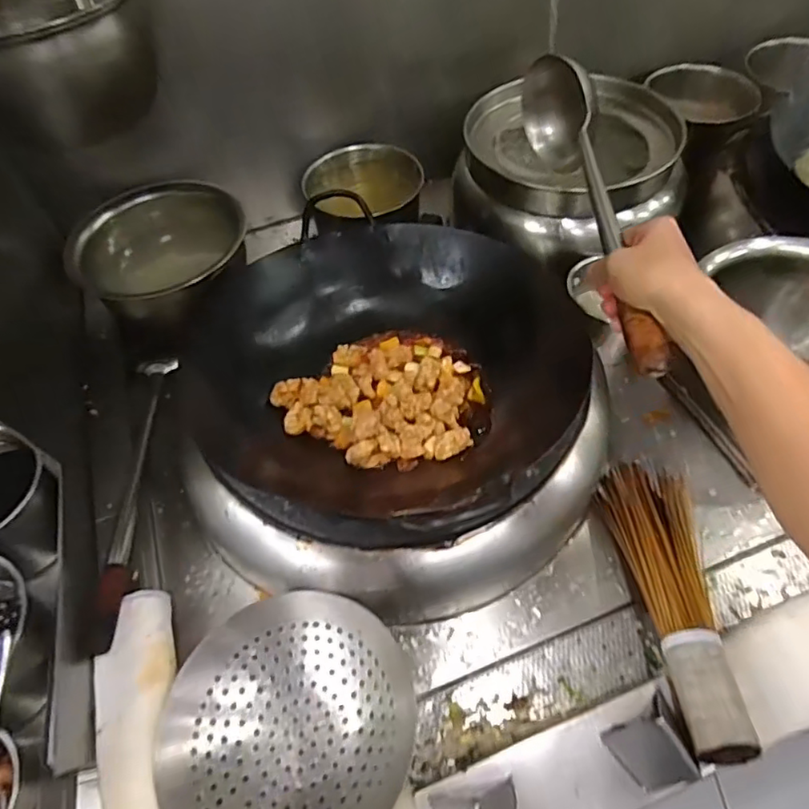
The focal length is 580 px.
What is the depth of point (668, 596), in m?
0.55
